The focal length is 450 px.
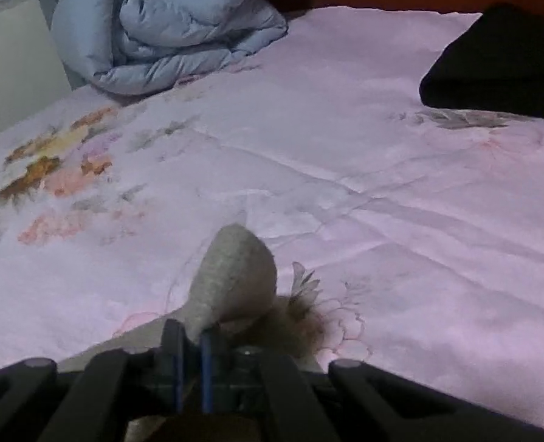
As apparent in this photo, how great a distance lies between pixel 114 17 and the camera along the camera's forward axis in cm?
70.3

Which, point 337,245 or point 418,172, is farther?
point 418,172

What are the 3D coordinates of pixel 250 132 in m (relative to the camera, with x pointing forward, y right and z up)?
(0.517, -0.024, 0.103)

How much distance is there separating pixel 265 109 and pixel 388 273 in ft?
1.159

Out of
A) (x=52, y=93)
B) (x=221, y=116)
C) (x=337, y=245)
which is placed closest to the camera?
(x=337, y=245)

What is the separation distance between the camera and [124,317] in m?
0.293

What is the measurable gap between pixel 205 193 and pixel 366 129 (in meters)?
0.175

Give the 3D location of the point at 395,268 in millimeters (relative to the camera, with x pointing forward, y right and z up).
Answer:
(274, 78, -29)

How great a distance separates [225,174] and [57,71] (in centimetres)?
146.4

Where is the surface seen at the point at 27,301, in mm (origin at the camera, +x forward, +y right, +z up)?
(338, -207, -70)

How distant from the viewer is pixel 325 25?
84.4 centimetres

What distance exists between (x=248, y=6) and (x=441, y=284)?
779 millimetres

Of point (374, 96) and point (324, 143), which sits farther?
point (374, 96)

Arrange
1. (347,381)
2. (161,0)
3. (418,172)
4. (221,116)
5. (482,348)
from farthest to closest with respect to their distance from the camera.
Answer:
(161,0) → (221,116) → (418,172) → (482,348) → (347,381)

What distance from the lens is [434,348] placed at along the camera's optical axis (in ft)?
0.715

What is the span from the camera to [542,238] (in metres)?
0.255

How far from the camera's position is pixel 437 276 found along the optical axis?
10.21 inches

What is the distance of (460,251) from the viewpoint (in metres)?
0.270

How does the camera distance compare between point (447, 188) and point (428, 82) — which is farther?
point (428, 82)

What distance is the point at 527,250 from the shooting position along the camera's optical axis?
25.2cm

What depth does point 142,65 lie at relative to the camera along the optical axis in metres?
0.777

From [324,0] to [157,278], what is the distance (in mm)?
818

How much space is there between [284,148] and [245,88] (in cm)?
25.3
